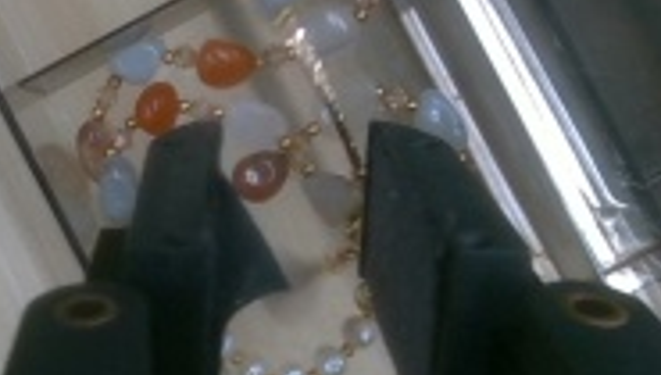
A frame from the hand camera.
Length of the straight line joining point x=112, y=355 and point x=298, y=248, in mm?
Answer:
57 millimetres
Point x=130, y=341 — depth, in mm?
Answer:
65 millimetres
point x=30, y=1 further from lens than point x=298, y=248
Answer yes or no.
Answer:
yes
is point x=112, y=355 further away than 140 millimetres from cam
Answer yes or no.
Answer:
no
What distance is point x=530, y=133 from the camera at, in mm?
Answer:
142 millimetres
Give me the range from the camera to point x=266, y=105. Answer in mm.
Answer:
129 millimetres
